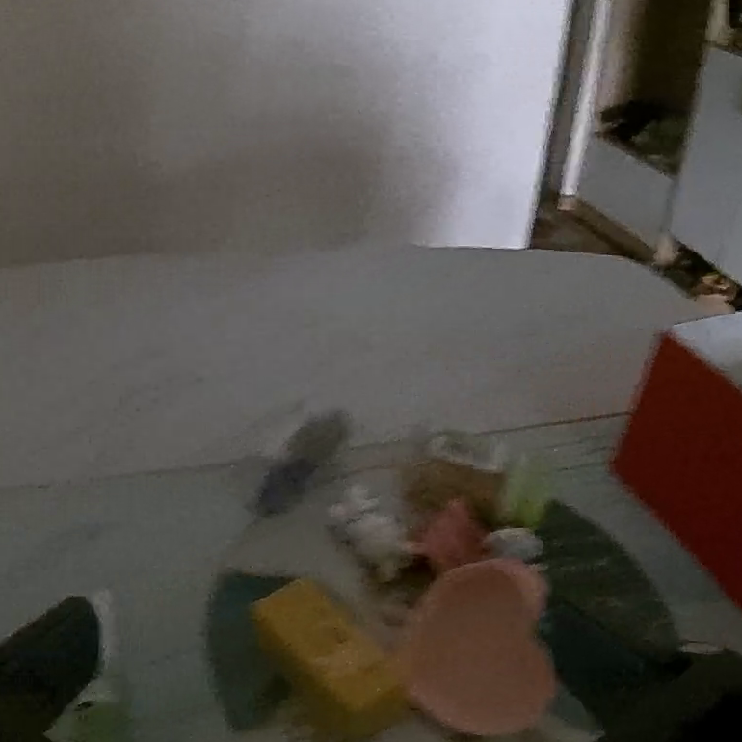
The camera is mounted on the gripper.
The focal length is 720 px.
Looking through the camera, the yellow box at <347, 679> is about 28.7 cm away.
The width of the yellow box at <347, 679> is 3.9 cm.
